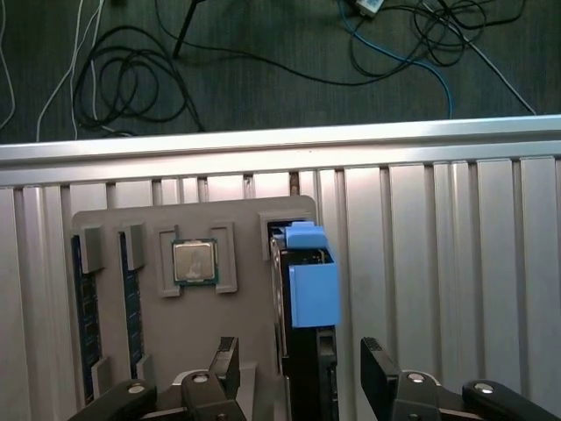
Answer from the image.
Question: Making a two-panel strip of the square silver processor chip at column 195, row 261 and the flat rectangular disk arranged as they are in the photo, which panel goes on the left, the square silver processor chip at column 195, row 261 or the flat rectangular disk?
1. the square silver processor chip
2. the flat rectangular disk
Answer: 1

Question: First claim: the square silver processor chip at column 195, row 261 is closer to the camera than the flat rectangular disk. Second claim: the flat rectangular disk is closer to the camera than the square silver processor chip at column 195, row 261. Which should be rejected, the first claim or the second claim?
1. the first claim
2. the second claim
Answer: 1

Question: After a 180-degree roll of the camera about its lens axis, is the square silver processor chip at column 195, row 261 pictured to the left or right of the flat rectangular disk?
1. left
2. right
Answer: 2

